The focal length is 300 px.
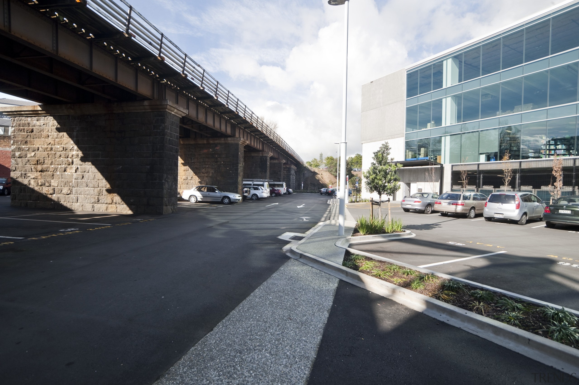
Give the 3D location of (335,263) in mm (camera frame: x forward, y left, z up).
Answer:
(6512, -1008, -1557)

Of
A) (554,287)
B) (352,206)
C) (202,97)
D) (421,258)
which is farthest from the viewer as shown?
(352,206)

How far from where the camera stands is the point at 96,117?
1730cm

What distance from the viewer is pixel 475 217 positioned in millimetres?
18906

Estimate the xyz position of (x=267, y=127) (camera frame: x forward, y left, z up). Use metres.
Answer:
(37.69, 2.75, 8.24)

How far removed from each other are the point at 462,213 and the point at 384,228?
1011 cm

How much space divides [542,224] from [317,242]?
46.9 feet

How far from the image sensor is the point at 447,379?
9.14 feet

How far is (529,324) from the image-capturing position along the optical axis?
367cm

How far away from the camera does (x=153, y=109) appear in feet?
54.8

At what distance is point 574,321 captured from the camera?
3.60m

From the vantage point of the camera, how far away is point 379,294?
5066 millimetres

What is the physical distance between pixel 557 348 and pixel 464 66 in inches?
1367

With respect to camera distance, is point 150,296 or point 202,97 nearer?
point 150,296

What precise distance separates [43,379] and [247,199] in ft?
107

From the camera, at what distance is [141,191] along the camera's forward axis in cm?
1683

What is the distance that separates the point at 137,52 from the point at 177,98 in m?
5.43

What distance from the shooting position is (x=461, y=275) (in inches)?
235

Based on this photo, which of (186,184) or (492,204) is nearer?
(492,204)

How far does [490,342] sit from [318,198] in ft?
131

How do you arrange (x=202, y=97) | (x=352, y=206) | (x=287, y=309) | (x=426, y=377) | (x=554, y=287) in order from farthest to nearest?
(x=352, y=206) → (x=202, y=97) → (x=554, y=287) → (x=287, y=309) → (x=426, y=377)

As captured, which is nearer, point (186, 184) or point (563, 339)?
point (563, 339)

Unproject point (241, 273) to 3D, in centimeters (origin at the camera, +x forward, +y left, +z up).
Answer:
(607, 97, -164)
